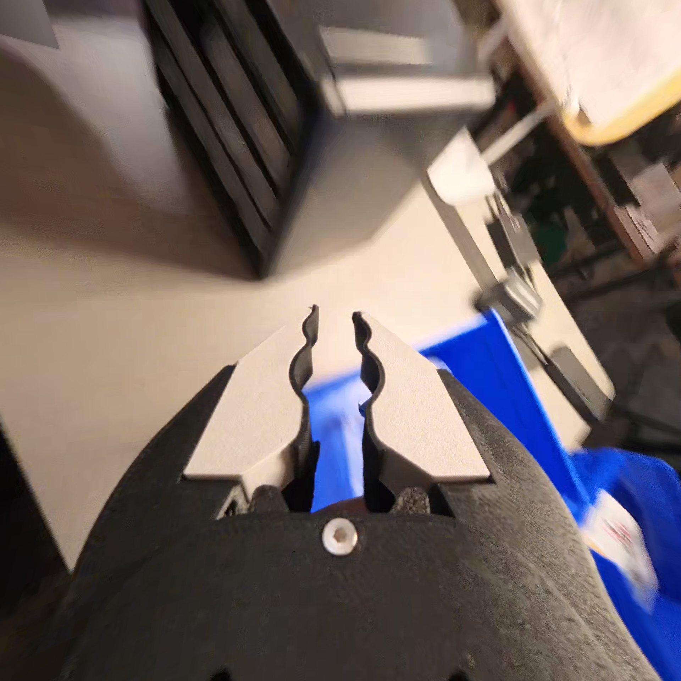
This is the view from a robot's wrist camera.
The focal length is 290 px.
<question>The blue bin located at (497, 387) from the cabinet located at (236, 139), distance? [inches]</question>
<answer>14.3 inches</answer>
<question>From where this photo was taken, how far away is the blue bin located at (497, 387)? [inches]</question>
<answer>13.2 inches</answer>
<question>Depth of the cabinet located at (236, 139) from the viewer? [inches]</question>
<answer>9.3 inches</answer>
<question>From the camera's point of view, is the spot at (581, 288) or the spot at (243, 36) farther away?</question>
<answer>The spot at (581, 288)</answer>
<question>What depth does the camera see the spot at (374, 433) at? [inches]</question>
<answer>2.9 inches</answer>
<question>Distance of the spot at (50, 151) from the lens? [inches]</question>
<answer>11.0 inches</answer>
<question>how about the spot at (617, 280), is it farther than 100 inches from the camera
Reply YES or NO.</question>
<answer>NO</answer>
